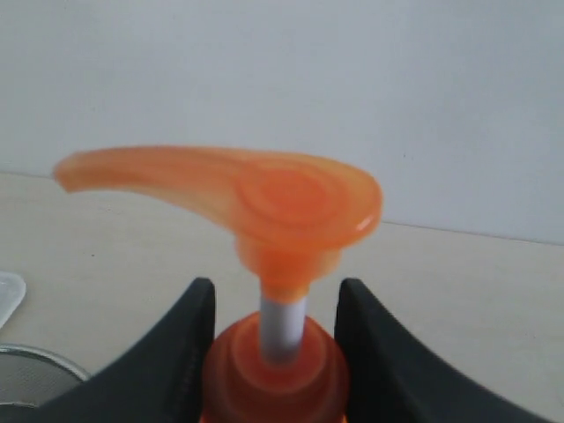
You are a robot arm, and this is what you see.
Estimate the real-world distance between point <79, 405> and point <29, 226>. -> I'd say 54.8cm.
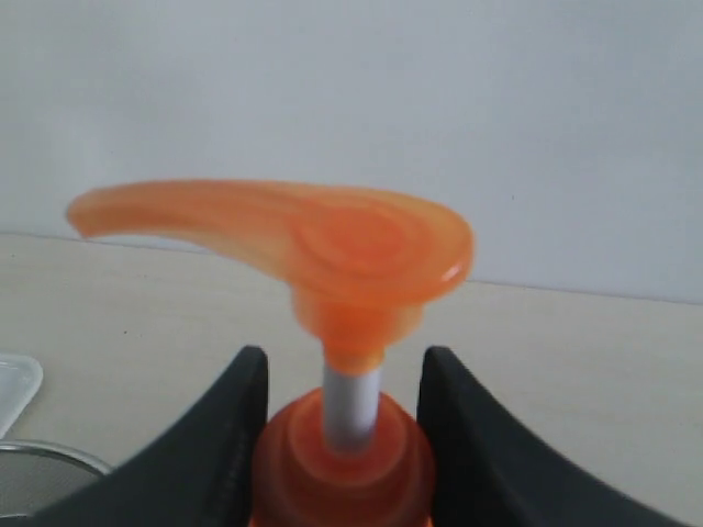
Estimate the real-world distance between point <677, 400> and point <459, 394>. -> I'd say 43.6cm.
